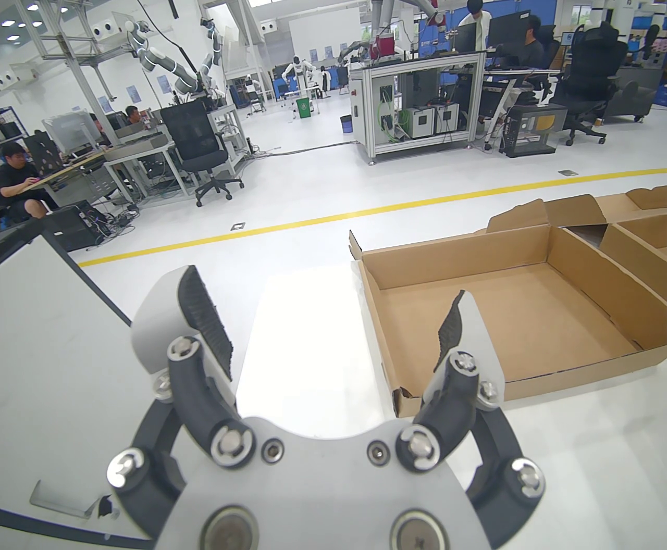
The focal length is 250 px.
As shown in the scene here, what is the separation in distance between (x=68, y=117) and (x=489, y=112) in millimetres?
4991

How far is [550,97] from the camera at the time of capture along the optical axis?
249.7 centimetres

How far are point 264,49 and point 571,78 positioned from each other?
20.997 feet

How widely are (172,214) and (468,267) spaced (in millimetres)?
3278

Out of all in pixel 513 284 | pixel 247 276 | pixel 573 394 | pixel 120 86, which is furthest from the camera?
pixel 120 86

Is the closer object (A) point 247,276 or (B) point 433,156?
(A) point 247,276

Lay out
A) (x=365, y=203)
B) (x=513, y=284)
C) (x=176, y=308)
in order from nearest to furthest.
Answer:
(x=176, y=308), (x=513, y=284), (x=365, y=203)

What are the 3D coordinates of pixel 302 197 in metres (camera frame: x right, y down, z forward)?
(-0.228, -0.841, 2.577)

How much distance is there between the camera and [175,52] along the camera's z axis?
3.630m

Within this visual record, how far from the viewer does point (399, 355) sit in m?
0.328

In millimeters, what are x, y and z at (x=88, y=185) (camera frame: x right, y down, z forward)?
(-3061, -1206, 3031)

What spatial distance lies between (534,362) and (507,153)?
10.697 ft

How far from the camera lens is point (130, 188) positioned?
3547 mm

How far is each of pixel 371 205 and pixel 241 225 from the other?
122.0cm

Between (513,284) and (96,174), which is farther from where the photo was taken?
(96,174)

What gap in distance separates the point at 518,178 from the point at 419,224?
1.198m

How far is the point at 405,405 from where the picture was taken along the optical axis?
0.784ft

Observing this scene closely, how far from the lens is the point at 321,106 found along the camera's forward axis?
567.4 cm

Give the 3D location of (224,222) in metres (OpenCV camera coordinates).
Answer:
(-0.991, -0.550, 2.445)

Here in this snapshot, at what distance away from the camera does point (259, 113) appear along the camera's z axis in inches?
232.86

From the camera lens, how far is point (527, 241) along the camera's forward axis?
0.391m

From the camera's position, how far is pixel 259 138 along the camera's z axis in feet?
15.246
